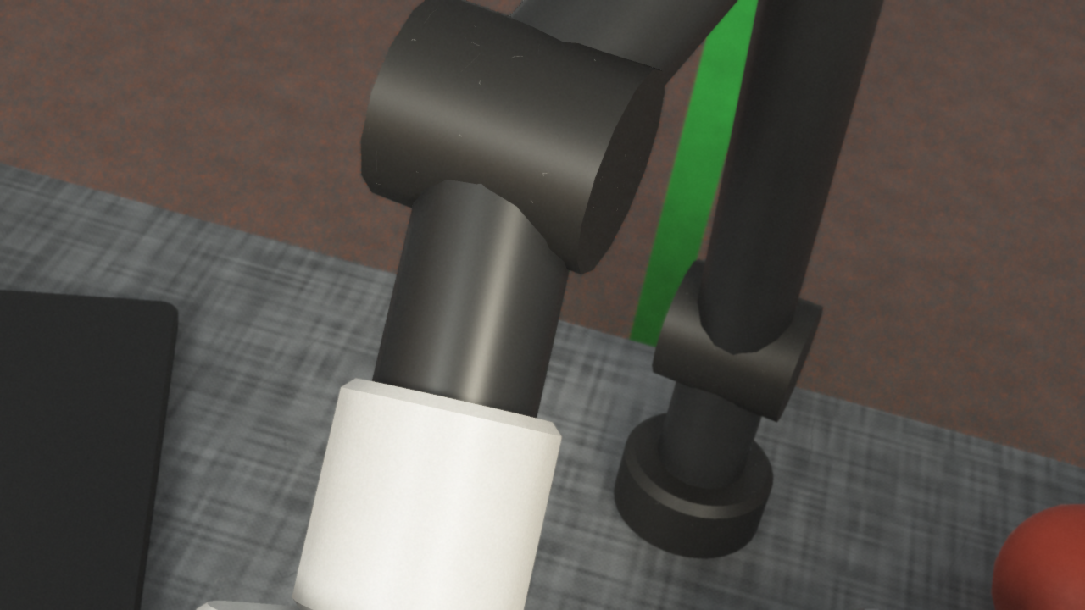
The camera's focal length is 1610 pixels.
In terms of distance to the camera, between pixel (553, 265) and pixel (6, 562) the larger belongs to pixel (6, 562).
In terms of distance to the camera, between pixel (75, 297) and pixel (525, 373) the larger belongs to pixel (75, 297).
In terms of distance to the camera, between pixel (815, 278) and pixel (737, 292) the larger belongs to pixel (815, 278).
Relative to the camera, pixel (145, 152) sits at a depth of 255.1 cm.
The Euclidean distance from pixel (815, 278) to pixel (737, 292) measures 195.9 cm.
